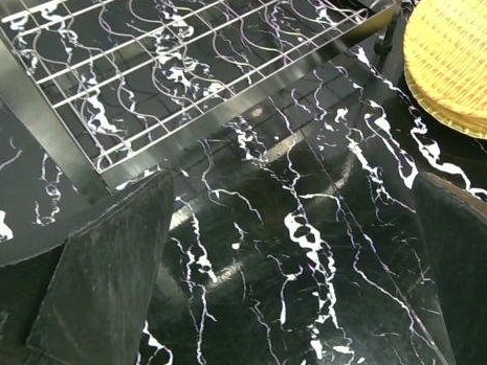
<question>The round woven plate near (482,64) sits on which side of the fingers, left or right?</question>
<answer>right</answer>
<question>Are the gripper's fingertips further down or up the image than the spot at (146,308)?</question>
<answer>up</answer>
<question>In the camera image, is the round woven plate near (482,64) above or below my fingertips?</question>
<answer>above</answer>
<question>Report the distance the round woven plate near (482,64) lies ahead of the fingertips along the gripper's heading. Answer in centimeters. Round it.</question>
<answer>approx. 26 centimeters</answer>
